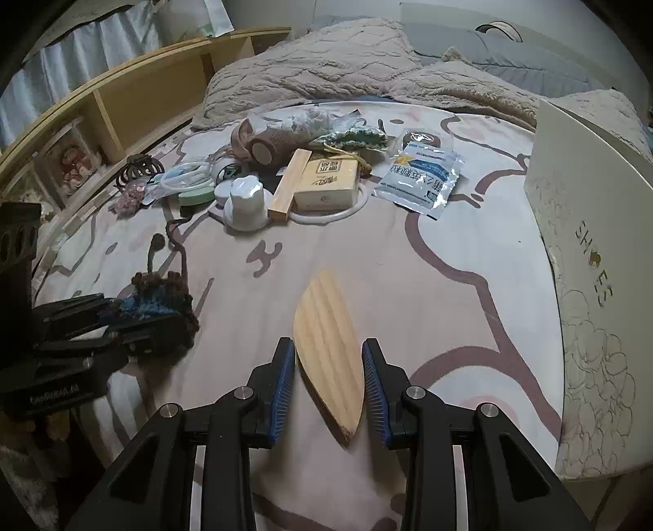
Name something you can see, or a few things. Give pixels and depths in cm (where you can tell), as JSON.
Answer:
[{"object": "white shoe box", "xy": [592, 286]}, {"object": "wooden block", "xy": [288, 188], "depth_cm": 21.7}, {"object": "blue-and-white sachet", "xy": [420, 180], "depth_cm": 21.0}, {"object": "wooden shelf", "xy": [123, 94]}]

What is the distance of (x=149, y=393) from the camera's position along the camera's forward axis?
12.7cm

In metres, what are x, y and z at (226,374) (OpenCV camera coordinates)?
(-0.060, 0.054, 0.133)

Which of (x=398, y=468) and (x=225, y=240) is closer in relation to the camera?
(x=398, y=468)

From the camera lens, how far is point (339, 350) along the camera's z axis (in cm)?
11.5

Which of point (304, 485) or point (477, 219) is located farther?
point (477, 219)

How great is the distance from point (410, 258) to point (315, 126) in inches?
7.17

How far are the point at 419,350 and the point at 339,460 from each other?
0.071 meters

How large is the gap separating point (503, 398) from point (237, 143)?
0.302m

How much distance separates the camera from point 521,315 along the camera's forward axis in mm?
128

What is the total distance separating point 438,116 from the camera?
337 millimetres

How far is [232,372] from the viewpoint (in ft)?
0.437

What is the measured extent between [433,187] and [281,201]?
138 millimetres

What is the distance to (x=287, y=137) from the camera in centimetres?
23.8

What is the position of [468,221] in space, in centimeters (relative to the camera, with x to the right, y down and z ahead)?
(11.9, -5.1, 18.6)

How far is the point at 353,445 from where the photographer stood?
0.337ft

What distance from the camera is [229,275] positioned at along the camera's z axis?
0.184 m

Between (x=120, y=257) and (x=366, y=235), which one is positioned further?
(x=120, y=257)
